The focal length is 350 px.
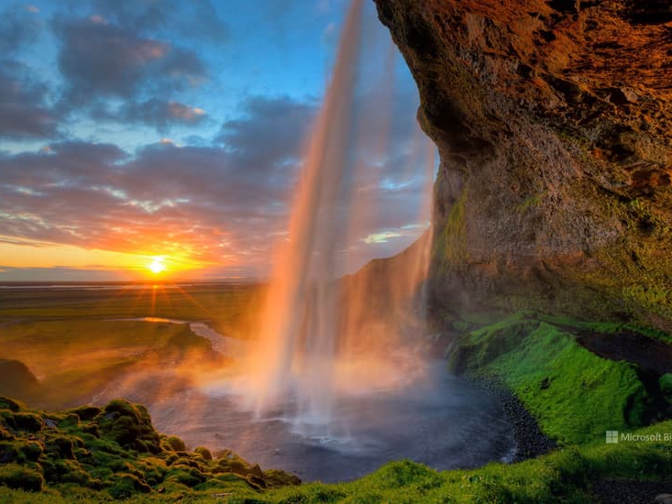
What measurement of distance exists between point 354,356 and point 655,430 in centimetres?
2994

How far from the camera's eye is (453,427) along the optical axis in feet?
74.5

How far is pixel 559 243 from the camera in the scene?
3142 centimetres

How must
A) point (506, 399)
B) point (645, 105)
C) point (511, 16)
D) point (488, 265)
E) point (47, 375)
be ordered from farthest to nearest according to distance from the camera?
1. point (488, 265)
2. point (47, 375)
3. point (506, 399)
4. point (645, 105)
5. point (511, 16)

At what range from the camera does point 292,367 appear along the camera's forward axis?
35.8 m

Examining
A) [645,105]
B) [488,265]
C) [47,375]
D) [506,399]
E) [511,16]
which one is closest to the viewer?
[511,16]

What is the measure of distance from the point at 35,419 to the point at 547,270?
41.2 metres

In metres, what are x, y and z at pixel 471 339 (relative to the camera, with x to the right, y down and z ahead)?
(15.15, 9.86, 39.68)

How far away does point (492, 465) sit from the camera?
14.7 metres

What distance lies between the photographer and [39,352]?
44.7 m

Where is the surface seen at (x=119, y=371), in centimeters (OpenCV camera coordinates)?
(-2345, 1297, 3637)

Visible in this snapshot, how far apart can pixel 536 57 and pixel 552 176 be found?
16.0 m

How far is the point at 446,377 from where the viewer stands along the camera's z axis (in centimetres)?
3420

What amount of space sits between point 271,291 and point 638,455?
95.5 ft

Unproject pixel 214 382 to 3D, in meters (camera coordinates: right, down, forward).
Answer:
(-11.56, 12.35, 32.16)

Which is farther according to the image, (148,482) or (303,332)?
(303,332)

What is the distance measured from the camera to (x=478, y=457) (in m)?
18.9

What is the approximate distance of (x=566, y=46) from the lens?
10.5 m

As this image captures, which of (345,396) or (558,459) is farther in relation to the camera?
(345,396)

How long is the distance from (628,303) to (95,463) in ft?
128

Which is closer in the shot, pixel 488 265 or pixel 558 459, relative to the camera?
pixel 558 459

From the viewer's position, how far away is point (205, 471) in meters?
14.1

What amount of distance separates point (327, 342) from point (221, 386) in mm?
12649
